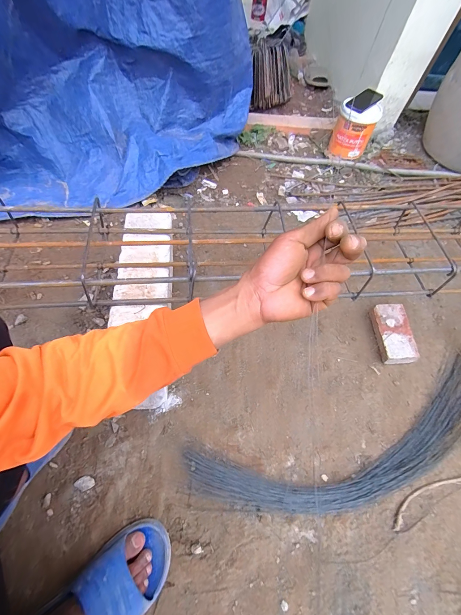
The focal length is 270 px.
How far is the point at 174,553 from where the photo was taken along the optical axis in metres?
0.480

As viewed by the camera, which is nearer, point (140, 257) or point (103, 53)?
point (140, 257)

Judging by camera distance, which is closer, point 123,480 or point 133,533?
point 133,533

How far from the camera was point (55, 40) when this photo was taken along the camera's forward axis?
0.725 meters

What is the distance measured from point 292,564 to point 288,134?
1.397 meters

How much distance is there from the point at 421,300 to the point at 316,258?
707mm

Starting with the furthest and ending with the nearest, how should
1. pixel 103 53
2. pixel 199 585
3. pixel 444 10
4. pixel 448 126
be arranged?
pixel 448 126 → pixel 444 10 → pixel 103 53 → pixel 199 585

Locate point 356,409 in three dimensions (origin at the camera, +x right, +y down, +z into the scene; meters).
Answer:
(0.294, 0.238, 0.630)

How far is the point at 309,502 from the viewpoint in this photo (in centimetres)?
51.7

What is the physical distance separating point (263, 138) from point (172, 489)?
1261mm

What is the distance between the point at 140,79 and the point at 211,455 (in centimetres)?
110.0

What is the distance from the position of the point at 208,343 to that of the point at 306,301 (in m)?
0.111

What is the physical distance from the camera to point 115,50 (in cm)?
79.8

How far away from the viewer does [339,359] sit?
2.279ft

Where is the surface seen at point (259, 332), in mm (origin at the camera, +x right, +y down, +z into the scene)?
(76, 66, 704)

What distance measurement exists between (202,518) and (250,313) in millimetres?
461

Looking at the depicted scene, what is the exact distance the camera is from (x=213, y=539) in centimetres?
49.5

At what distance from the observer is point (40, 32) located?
27.28 inches

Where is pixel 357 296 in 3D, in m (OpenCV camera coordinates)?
(0.249, -0.022, 0.529)

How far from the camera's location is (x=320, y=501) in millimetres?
519

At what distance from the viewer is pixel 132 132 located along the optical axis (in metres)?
0.900

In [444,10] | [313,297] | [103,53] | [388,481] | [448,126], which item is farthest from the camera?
[448,126]

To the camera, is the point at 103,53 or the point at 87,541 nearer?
the point at 87,541
